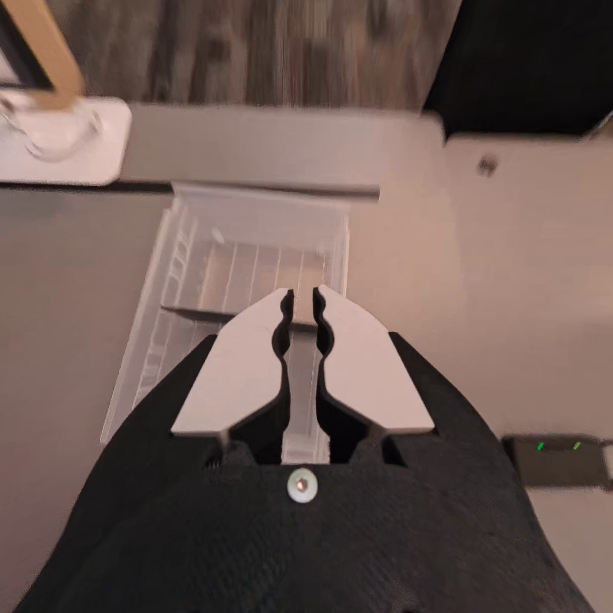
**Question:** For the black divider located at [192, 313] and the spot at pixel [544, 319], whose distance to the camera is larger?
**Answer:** The spot at pixel [544, 319] is deeper.

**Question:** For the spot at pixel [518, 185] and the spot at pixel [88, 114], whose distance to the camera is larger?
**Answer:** The spot at pixel [518, 185] is deeper.

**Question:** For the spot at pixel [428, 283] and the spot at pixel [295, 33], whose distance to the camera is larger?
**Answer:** The spot at pixel [295, 33] is deeper.

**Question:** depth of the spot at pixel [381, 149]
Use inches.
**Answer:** Roughly 17.8 in from the viewpoint.

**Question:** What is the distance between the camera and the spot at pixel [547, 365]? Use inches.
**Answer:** It's roughly 15.5 in from the lens.

